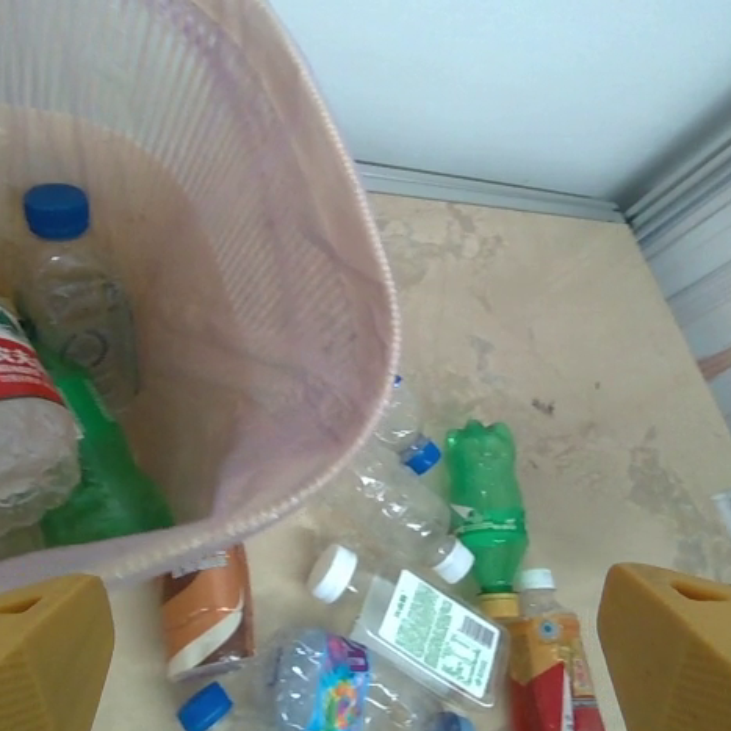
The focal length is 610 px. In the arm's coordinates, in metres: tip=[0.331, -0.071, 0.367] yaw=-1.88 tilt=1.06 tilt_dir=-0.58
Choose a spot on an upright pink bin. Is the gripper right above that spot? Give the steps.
Upright pink bin: at (273, 282)
Where the gripper would land: (93, 695)
Error right in the picture ~ 0.015 m
Error up in the picture ~ 0.147 m
Picture right, in the arm's axes = (cos(yaw), sin(yaw)) = (cos(-1.88), sin(-1.88)) = (-0.304, -0.953)
Picture up, in the arm's axes = (-sin(yaw), cos(yaw)) = (0.953, -0.304)
Move = error right * picture right + error up * picture up = 0.015 * (-0.304, -0.953) + 0.147 * (0.953, -0.304) = (0.136, -0.059) m
Target = tip + move = (0.331, -0.071) + (0.136, -0.059) = (0.467, -0.130) m
Distance to move = sqrt(0.136**2 + (-0.059)**2) = 0.148 m
Lined up (within 0.02 m)? 0.148 >= 0.02, so no
